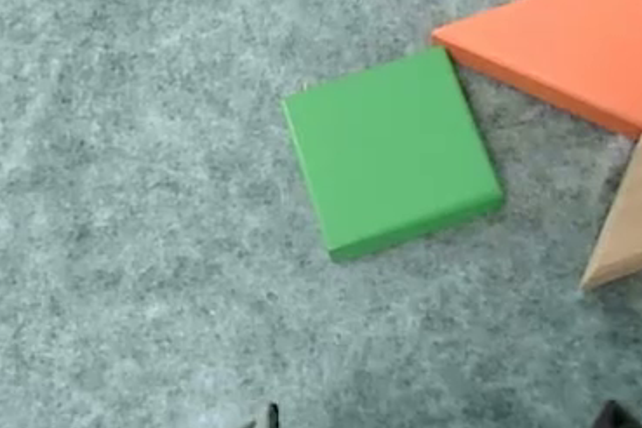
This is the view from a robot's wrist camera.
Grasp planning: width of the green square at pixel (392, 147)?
3.2 cm
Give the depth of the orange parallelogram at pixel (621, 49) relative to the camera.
14.7 cm
